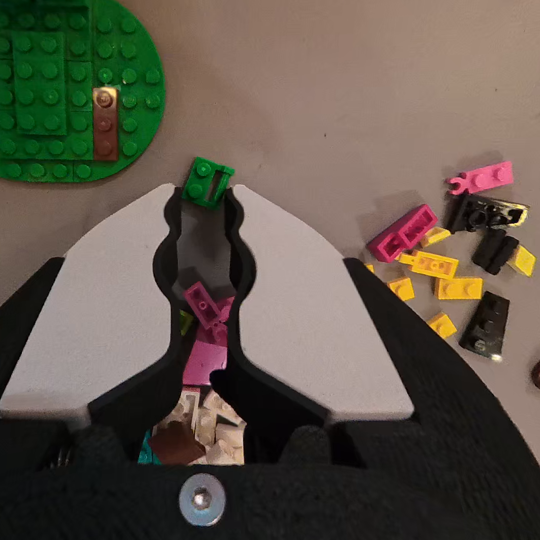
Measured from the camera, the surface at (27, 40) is 11 cm away.
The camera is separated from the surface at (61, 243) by 14 cm.
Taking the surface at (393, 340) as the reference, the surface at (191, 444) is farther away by 8 cm.
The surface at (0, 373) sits 7 cm from the camera.
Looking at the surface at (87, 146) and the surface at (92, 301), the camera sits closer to the surface at (92, 301).
